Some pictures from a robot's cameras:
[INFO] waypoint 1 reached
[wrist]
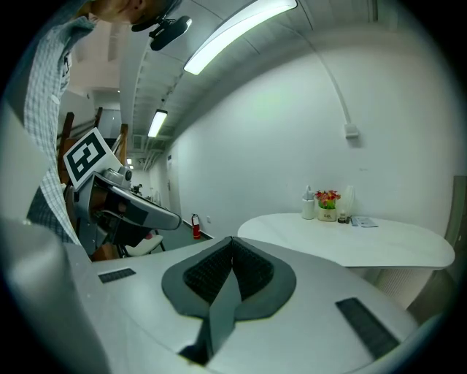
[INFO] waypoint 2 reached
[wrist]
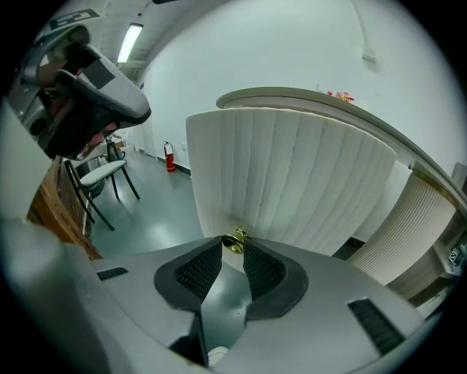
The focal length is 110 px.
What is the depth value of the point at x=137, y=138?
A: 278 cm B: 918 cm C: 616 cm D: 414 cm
A
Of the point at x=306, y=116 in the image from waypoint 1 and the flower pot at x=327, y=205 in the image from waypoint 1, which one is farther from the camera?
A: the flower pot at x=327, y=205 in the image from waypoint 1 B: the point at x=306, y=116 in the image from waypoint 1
B
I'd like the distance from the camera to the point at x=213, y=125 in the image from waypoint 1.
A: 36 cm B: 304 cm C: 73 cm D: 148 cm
D
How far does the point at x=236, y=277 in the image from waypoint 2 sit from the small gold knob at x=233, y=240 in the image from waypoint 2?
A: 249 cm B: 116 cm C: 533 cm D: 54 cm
D
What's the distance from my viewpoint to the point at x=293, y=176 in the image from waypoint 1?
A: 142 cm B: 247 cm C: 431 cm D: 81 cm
D
